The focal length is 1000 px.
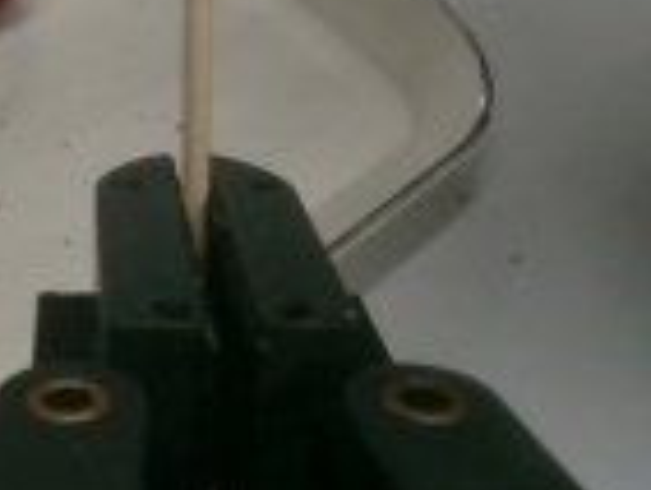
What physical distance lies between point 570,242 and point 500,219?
0.014 metres

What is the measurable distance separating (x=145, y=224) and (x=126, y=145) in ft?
0.311

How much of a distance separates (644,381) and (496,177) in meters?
0.046

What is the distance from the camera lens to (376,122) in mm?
206

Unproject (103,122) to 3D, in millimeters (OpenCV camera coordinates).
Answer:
(-41, -23, 181)

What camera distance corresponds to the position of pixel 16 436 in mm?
61

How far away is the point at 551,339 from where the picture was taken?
0.193 meters

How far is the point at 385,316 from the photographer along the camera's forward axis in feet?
0.599

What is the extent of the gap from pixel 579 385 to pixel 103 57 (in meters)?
0.104

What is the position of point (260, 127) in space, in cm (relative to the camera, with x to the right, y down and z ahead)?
(-1.3, -2.3, 19.4)

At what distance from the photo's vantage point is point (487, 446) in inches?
2.57

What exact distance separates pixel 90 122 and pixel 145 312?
4.43 inches

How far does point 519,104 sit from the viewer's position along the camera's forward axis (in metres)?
0.229

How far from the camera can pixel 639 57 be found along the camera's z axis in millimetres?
252

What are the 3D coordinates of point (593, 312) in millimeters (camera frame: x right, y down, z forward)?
(47, 12, 201)

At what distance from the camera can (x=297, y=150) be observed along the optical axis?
7.65 inches

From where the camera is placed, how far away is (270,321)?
0.241 ft
